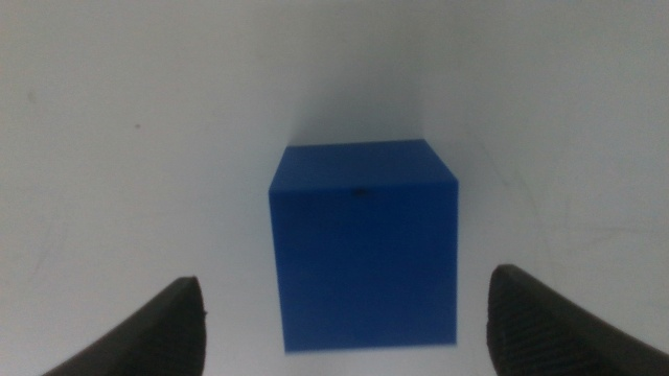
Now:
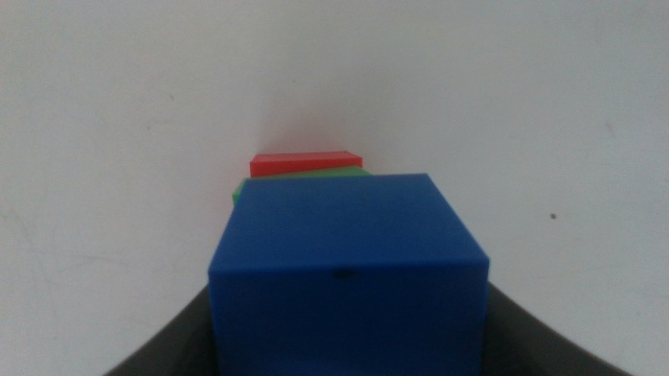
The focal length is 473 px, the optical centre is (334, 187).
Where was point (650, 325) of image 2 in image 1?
out of view
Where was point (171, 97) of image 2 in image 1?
out of view
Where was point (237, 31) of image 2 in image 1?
out of view
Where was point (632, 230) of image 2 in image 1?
out of view
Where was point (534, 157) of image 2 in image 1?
out of view
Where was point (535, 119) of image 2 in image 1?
out of view
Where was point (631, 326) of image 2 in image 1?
out of view
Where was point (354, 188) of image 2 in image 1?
moved
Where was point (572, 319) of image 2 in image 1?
out of view
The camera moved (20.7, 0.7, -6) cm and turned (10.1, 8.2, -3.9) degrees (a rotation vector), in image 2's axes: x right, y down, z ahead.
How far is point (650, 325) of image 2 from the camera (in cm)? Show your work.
Same point in image 1: out of view, so can't triangulate
Estimated depth ~ 29.1 cm
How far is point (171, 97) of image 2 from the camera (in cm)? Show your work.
Same point in image 1: out of view, so can't triangulate
Estimated depth ~ 24.1 cm
